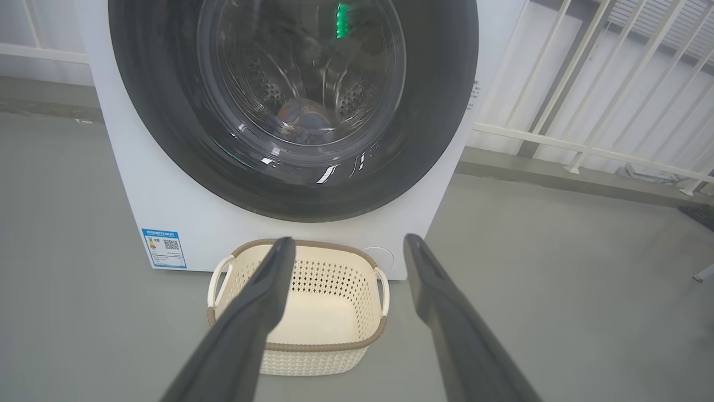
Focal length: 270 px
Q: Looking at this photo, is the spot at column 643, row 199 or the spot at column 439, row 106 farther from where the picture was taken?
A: spot at column 643, row 199
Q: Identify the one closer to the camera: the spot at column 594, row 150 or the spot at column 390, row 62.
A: spot at column 390, row 62
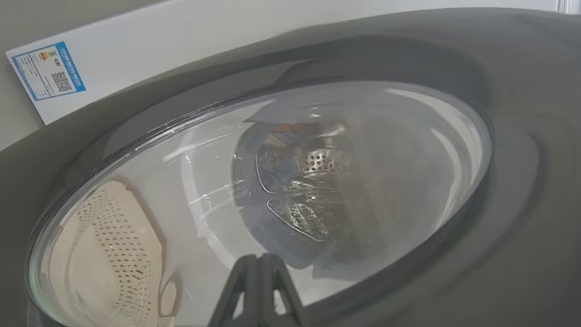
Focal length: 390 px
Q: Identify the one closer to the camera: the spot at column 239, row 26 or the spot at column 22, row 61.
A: spot at column 239, row 26
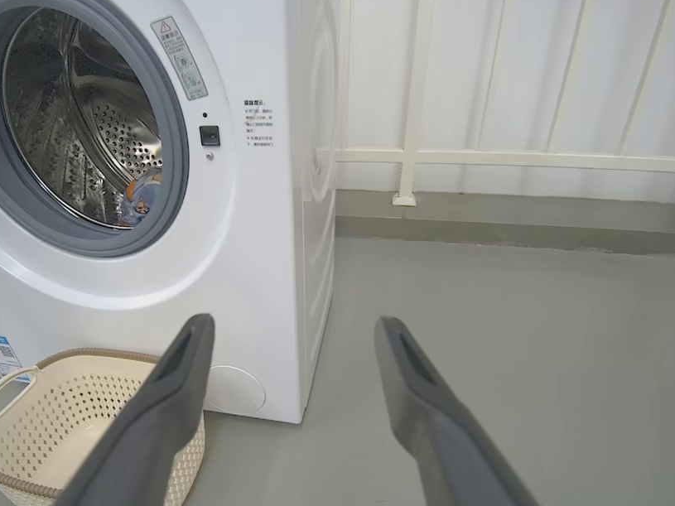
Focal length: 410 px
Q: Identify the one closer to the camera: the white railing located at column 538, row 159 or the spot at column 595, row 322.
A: spot at column 595, row 322
